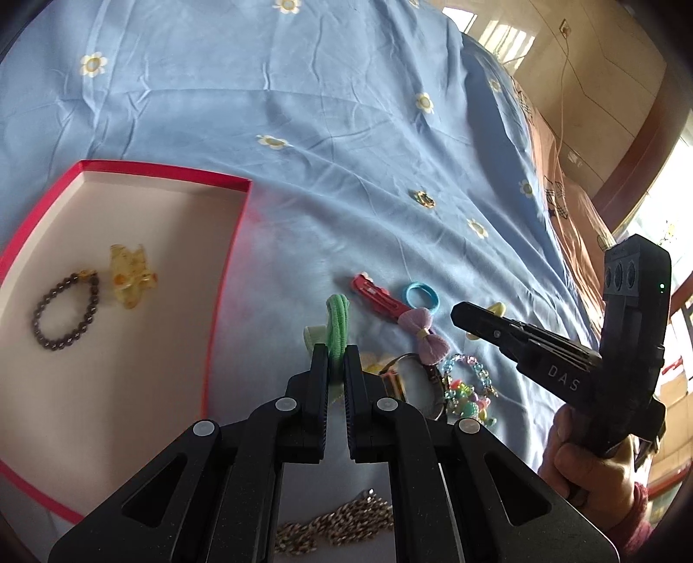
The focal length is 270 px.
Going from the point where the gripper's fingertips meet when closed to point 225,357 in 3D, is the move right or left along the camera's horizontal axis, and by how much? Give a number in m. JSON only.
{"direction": "left", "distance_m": 0.069}

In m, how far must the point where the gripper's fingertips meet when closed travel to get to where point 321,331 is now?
0.017

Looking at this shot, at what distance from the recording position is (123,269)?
0.136 meters

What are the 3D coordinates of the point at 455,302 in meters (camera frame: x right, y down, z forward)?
(0.125, 0.018, 0.255)

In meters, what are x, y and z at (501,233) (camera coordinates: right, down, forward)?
(0.343, -0.106, 0.463)

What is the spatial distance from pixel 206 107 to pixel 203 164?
0.451 feet

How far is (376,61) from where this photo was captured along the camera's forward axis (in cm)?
36.1

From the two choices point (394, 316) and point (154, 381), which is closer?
point (154, 381)

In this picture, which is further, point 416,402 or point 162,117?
point 162,117

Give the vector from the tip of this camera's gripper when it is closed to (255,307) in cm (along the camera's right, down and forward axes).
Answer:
(-5.5, -1.9, 5.3)

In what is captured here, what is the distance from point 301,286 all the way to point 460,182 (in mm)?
453

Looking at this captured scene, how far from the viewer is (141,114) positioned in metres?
0.238

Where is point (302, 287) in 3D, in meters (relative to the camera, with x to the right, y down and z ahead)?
(-0.025, 0.002, 0.206)

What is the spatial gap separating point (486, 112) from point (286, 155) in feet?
1.770

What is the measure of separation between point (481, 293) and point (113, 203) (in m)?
0.399

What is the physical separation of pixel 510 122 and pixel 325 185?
581 mm

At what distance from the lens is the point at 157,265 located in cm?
17.0

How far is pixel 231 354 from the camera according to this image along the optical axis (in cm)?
15.8

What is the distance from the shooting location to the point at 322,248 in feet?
0.771

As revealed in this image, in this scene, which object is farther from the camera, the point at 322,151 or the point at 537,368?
the point at 322,151

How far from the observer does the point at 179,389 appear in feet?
0.427

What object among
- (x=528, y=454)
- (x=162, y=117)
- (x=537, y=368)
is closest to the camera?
(x=537, y=368)

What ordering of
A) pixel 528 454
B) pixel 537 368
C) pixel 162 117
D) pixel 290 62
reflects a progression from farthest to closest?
pixel 290 62, pixel 162 117, pixel 528 454, pixel 537 368

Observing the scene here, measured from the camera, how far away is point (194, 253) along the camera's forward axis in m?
0.188

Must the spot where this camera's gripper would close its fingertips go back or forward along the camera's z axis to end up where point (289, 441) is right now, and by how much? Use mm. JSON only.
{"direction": "back", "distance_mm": 62}

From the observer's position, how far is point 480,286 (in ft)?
0.932

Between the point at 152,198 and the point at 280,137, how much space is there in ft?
0.655
